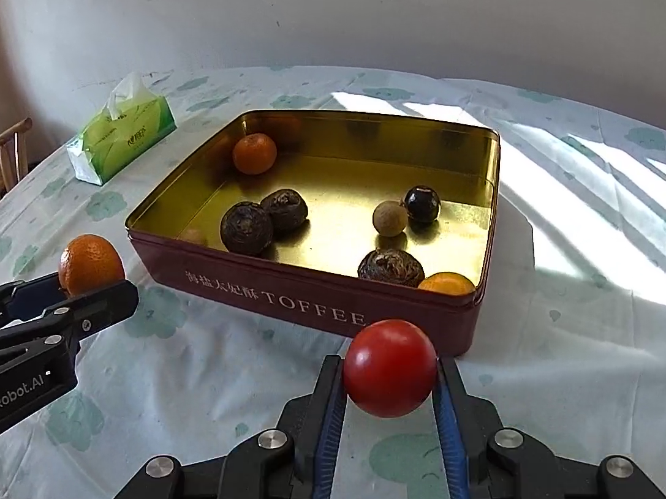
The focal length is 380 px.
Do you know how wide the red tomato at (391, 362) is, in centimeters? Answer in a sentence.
The real width of the red tomato at (391, 362) is roughly 2.7 centimeters.
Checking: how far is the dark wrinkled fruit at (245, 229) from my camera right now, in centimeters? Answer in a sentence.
The dark wrinkled fruit at (245, 229) lies at roughly 24.2 centimeters from the camera.
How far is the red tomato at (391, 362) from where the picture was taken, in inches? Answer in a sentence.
Looking through the camera, the red tomato at (391, 362) is about 4.1 inches away.
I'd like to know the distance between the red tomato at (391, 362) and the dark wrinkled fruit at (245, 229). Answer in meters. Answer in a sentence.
The straight-line distance between the red tomato at (391, 362) and the dark wrinkled fruit at (245, 229) is 0.178 meters.
